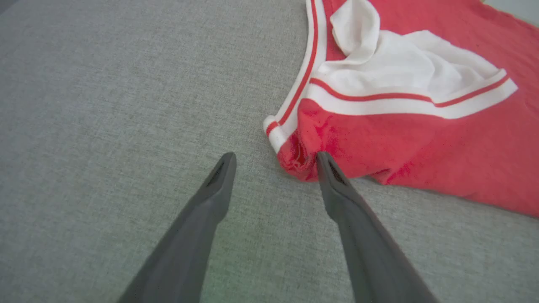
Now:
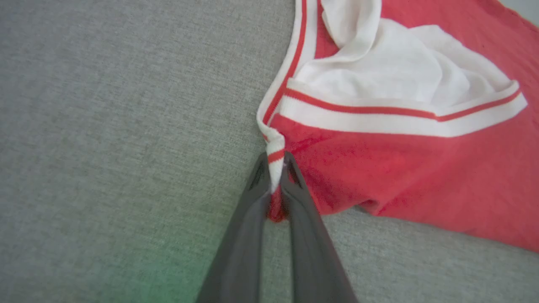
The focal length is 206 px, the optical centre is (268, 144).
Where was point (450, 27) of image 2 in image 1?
[445, 33]
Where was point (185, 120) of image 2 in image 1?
[228, 114]
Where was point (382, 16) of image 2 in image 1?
[381, 28]
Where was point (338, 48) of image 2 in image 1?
[345, 55]
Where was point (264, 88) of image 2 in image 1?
[287, 88]
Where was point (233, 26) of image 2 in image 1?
[261, 44]
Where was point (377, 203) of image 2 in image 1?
[386, 173]
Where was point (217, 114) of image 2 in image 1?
[252, 109]
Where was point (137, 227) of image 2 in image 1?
[194, 192]
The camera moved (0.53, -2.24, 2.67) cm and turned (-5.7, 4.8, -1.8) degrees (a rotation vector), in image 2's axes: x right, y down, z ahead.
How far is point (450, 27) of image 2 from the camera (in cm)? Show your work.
In image 1: (445, 33)
Lens distortion: too large to triangulate
Estimated depth ≈ 16.2 cm
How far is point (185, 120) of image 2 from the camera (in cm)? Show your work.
In image 1: (228, 114)
Lens distortion: small
Without the rotation = (228, 114) rotated by (5.7, -4.8, 1.8) degrees = (210, 90)
Parallax in y = 90 − 120 = -30 px
Pixels from centre = 90 − 144 = -54 px
Depth = (focal length × move down − pixels from centre × move ahead) / parallax = (206 × (-2.24) − (-54) × 2.67) / (-30) = (-461.44 − (-144.18)) / (-30) = -317.26 / (-30) = 10.6 cm
